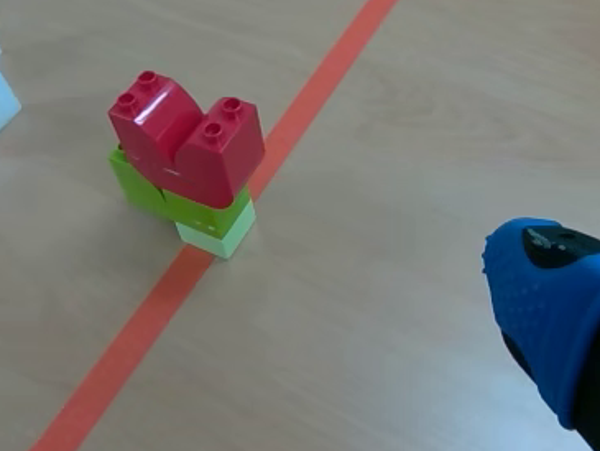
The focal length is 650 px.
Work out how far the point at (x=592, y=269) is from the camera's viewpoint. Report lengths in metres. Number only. 0.086
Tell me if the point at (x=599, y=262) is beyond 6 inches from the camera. no
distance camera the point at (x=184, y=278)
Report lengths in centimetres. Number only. 36.1
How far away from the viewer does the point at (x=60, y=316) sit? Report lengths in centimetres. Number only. 35.2
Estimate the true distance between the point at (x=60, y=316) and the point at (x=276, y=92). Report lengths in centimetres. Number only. 20.5
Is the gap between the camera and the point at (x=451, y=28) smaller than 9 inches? no
